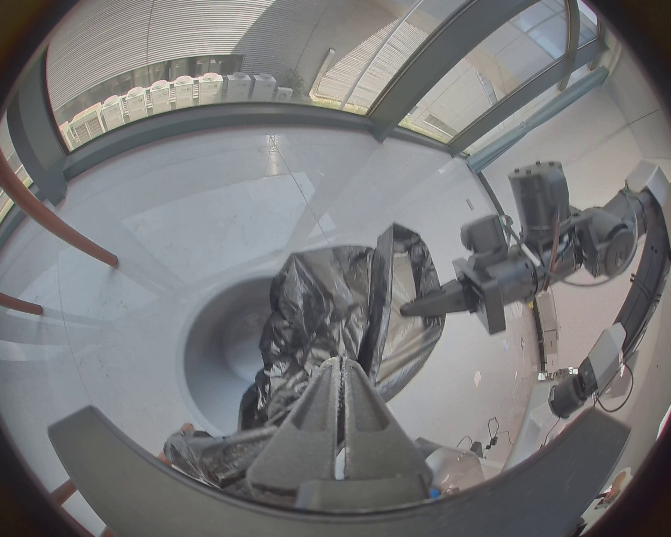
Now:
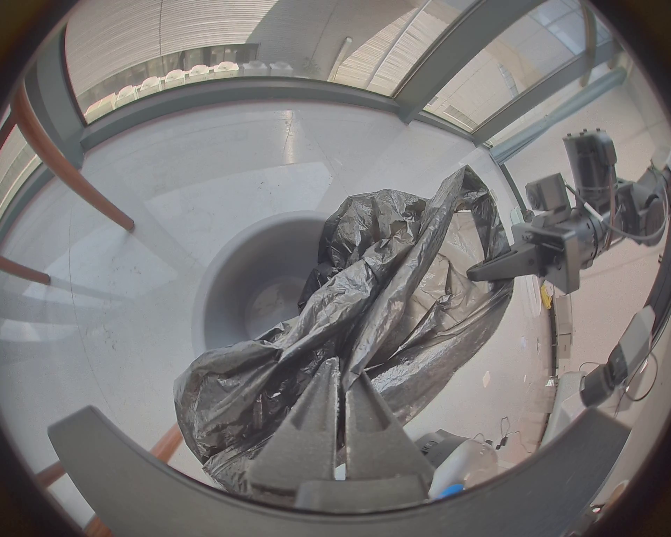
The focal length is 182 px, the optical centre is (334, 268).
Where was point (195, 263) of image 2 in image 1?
[177, 297]
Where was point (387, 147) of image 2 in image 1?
[359, 169]
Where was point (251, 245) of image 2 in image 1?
[219, 301]
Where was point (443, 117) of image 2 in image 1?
[420, 129]
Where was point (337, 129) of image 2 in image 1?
[309, 154]
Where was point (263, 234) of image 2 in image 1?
[228, 292]
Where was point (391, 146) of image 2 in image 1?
[364, 167]
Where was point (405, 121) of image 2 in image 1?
[379, 139]
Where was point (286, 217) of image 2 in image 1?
[245, 276]
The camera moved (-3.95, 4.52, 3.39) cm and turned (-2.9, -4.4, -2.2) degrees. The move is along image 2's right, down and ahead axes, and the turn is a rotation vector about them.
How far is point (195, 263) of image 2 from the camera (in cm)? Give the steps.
Same point in image 1: (177, 297)
Lens distortion: too large to triangulate
Depth ≈ 32.4 cm
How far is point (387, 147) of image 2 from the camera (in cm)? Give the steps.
Same point in image 1: (359, 169)
Lens distortion: too large to triangulate
Depth ≈ 68.1 cm
